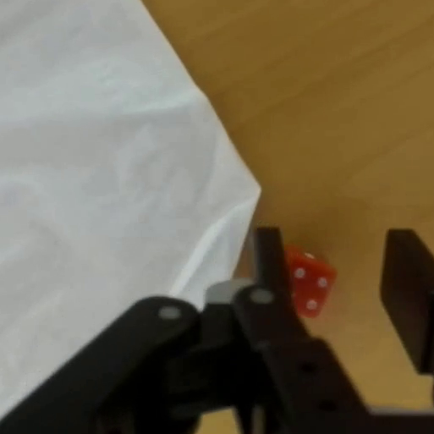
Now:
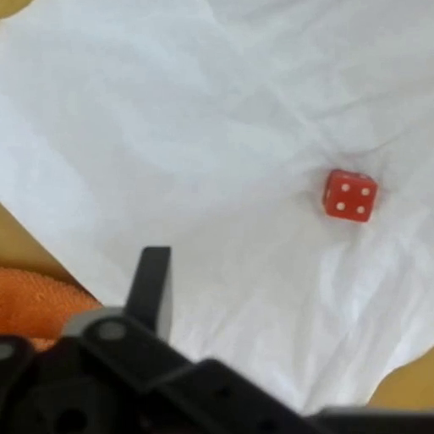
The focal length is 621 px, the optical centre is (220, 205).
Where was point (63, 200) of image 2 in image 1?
out of view
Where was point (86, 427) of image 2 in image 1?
on the gripper
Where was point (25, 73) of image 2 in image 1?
out of view
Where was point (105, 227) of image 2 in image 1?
out of view
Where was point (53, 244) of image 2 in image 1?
out of view
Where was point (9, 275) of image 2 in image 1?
out of view
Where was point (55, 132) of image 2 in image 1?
out of view
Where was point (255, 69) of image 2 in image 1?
out of view
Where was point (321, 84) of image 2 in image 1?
out of view
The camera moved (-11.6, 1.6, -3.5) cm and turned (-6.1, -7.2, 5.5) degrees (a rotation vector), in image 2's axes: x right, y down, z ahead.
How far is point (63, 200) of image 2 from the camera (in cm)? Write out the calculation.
Same point in image 1: out of view, so can't triangulate
Estimated depth ≈ 23.3 cm
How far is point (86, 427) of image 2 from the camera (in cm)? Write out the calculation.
Same point in image 1: it moves with the camera, so can't triangulate
Estimated depth ≈ 11.6 cm
